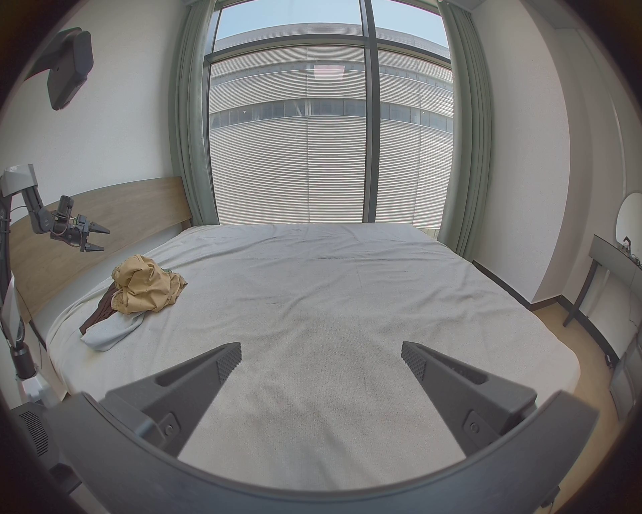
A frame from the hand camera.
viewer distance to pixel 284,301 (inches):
20
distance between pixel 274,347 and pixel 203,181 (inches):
58
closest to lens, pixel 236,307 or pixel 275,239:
pixel 236,307
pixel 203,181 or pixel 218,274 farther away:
pixel 203,181
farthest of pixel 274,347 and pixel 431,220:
pixel 431,220
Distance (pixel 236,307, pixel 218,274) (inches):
10
